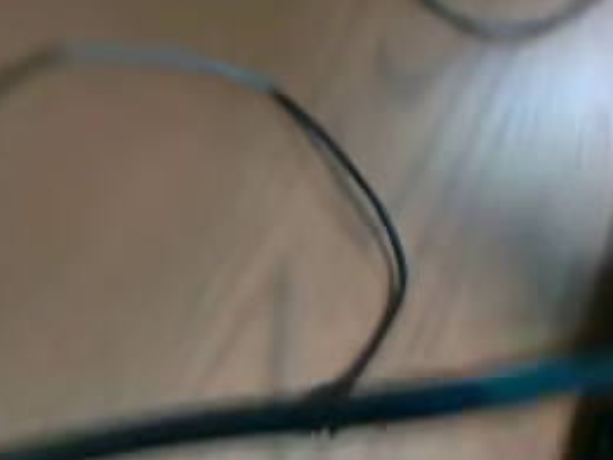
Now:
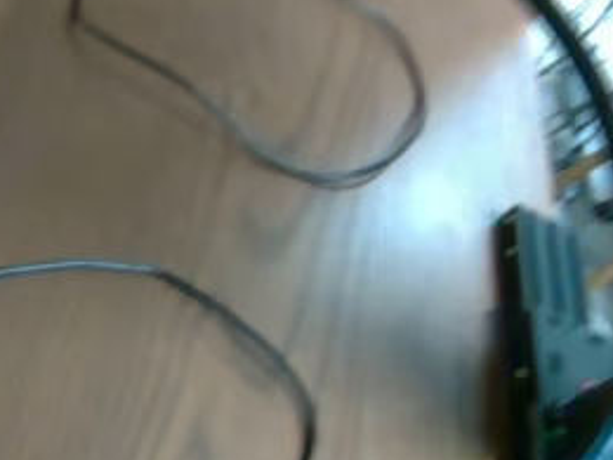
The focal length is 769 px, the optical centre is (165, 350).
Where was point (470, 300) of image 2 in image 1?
[605, 201]
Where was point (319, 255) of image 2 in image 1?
[453, 113]
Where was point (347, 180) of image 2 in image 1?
[506, 34]
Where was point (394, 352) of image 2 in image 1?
[508, 236]
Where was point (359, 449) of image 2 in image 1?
[444, 329]
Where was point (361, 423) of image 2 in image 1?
[454, 303]
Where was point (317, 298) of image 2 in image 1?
[439, 160]
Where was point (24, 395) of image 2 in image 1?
[108, 192]
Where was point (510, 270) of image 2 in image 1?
out of view
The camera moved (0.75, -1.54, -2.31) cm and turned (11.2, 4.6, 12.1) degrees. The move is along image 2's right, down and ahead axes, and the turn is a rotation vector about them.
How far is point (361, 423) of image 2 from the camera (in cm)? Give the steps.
In image 1: (454, 303)
Lens distortion: small
Corrected for the turn = (454, 303) rotated by (-11.2, -4.6, -12.1) degrees = (386, 400)
Disparity in x = 386 - 361 = 25 px
Pixels from centre = 386 - 165 = 221 px
Depth = (focal length * move right - pixels from centre * move ahead) / disparity = (769 * 0.75 - 221 * (-2.31)) / 25 = (576.75 - (-510.51)) / 25 = 1087.26 / 25 = 43.5 cm
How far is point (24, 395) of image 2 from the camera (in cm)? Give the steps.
In image 1: (108, 192)
Lens distortion: small
Corrected for the turn = (108, 192) rotated by (-11.2, -4.6, -12.1) degrees = (31, 364)
Disparity in y = 364 - 395 = -31 px
Pixels from centre = 364 - 350 = 14 px
Depth = (focal length * move down - pixels from centre * move ahead) / disparity = (769 * (-1.54) - 14 * (-2.31)) / (-31) = (-1184.26 - (-32.34)) / (-31) = -1151.92 / (-31) = 37.2 cm
